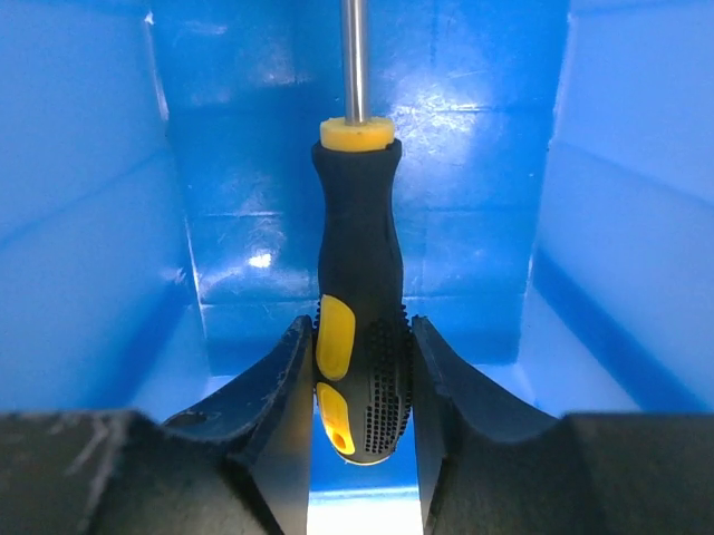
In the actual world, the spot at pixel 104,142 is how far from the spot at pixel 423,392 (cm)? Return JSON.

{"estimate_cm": 9.9}

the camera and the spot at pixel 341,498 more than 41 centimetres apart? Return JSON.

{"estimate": false}

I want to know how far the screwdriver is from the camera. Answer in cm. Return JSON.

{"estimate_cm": 12.0}

